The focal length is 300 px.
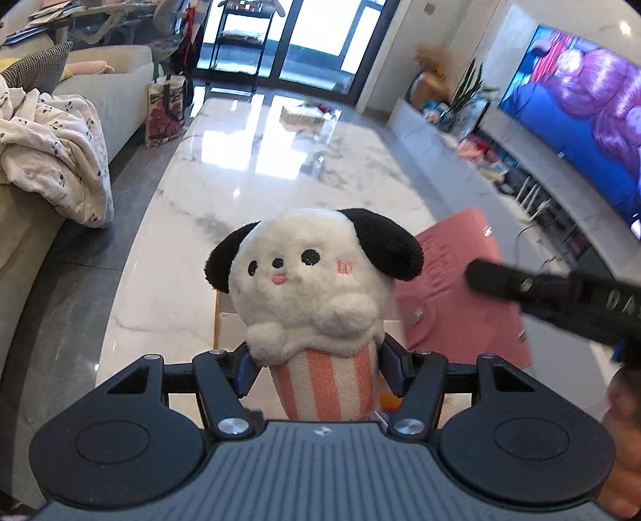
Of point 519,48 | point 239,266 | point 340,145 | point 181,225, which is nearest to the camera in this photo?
point 239,266

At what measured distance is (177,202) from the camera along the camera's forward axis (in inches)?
16.84

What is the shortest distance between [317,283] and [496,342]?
11.1 centimetres

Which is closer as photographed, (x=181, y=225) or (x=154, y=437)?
(x=154, y=437)

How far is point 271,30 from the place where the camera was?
1915 mm

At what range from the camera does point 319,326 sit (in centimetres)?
11.0

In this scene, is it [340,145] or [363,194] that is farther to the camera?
[340,145]

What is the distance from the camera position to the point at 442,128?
5.912 feet

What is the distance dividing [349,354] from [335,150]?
0.710m

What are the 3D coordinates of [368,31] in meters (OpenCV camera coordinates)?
(0.399, -2.163, 2.066)

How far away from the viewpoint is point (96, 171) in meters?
0.571

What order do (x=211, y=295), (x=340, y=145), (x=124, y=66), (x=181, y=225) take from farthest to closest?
1. (x=124, y=66)
2. (x=340, y=145)
3. (x=181, y=225)
4. (x=211, y=295)

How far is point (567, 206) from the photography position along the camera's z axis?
1.076 metres

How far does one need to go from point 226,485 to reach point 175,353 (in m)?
0.281

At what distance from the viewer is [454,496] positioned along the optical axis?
3.9 cm

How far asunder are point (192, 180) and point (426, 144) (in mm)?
1857

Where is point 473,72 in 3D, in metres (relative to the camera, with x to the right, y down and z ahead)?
(0.988, -1.305, 1.482)

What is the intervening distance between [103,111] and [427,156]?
6.207 ft

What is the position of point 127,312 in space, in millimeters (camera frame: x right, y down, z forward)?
(-225, 49, 288)

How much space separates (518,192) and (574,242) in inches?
16.16

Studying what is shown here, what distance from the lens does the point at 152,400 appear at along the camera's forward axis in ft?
0.208

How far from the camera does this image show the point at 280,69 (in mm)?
2219
